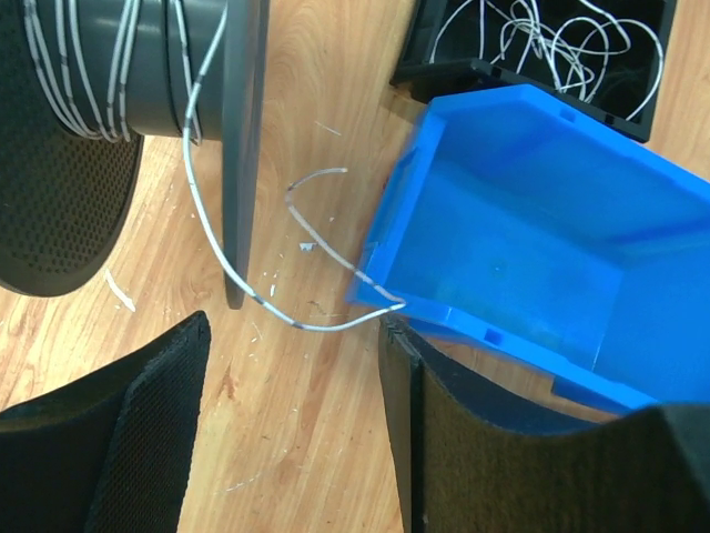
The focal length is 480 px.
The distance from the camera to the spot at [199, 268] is 0.336 meters.
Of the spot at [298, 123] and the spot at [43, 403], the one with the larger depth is the spot at [298, 123].
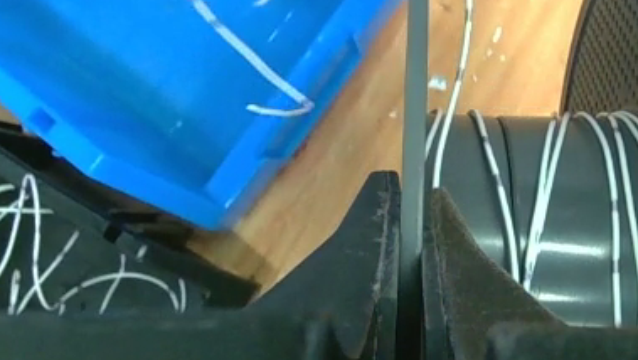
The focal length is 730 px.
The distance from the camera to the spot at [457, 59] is 0.381 meters.
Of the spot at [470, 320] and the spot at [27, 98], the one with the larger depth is the spot at [27, 98].
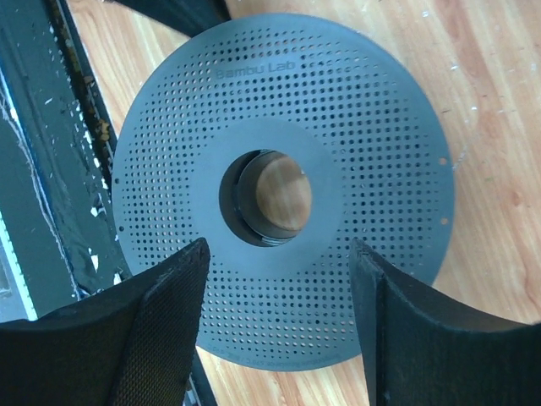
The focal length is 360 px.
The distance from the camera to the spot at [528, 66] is 0.213 meters.
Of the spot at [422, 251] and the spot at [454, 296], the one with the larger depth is the spot at [454, 296].
